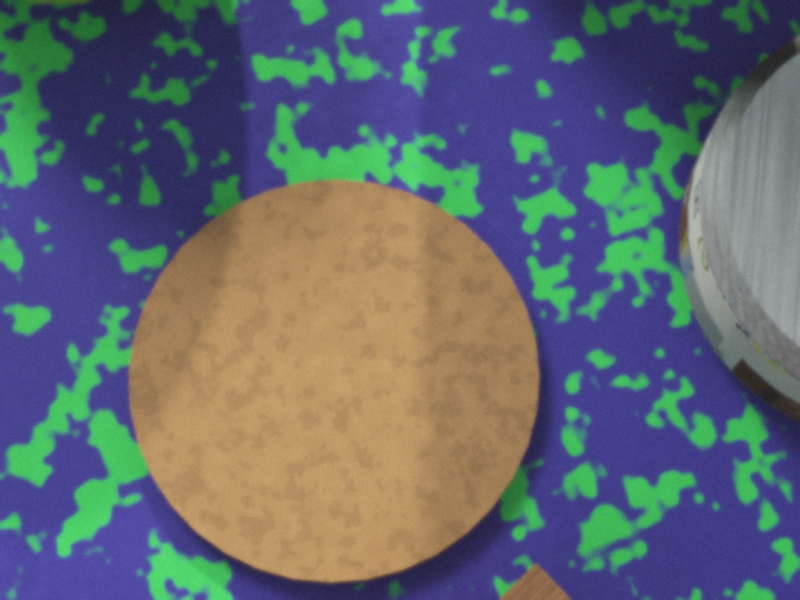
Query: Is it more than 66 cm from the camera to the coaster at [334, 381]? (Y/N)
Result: N
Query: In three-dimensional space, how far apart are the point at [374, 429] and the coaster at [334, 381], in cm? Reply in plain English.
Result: They're about 1.3 cm apart.
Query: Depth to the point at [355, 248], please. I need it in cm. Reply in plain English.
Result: It's 36.3 cm away.
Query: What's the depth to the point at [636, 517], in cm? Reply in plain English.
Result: Depth: 35.3 cm.
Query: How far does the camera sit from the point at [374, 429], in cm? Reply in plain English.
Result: About 35.3 cm from the camera.
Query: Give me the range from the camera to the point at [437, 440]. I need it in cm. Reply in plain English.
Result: Depth: 35.3 cm.
